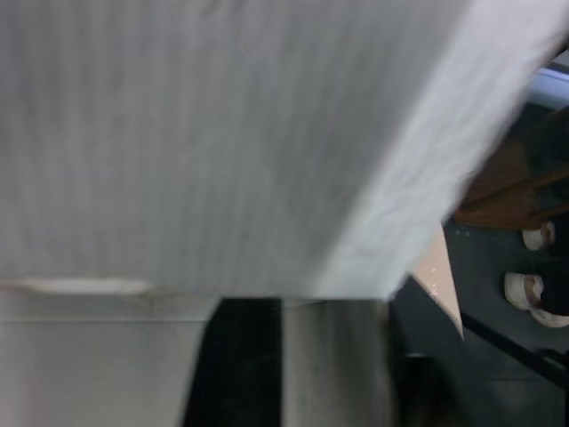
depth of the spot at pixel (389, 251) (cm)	6.1
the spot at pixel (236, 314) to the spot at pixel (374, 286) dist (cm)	2.6
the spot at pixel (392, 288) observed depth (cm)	6.5
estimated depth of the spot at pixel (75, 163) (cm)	5.5
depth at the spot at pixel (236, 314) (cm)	6.6
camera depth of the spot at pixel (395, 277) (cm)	6.4
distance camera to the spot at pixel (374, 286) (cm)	6.4
